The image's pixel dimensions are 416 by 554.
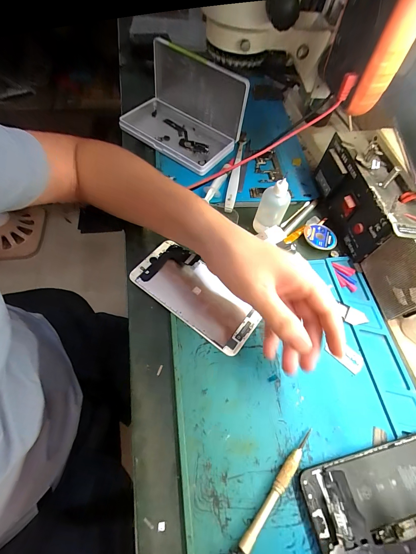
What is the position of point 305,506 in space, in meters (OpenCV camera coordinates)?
(0.083, 0.196, 0.231)

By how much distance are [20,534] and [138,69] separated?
2.598ft

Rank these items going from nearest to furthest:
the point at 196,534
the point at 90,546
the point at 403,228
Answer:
the point at 196,534, the point at 403,228, the point at 90,546

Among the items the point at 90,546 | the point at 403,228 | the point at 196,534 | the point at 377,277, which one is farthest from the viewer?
the point at 90,546

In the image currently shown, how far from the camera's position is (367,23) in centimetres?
31.0

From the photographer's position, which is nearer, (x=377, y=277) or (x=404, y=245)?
(x=404, y=245)

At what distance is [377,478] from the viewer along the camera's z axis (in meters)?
0.239

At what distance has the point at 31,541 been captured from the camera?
0.364 meters

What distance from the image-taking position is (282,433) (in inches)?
10.15

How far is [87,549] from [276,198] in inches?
21.10

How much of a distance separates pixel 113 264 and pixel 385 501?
1.199 metres

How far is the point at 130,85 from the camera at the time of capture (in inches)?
23.44

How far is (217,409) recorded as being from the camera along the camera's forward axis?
264 mm

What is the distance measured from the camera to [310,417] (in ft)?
0.873

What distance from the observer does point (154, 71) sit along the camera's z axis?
0.483m

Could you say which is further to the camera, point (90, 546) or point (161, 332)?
point (90, 546)

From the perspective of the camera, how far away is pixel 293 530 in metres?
0.223

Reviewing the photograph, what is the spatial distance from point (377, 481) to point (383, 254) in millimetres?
227

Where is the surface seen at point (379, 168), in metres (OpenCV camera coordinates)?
(0.204, -0.130, 0.322)

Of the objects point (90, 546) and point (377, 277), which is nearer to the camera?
point (377, 277)

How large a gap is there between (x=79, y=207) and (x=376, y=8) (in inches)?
46.39

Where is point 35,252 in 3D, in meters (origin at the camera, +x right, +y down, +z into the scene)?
(-0.758, -0.110, 1.188)

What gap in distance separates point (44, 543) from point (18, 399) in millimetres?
237
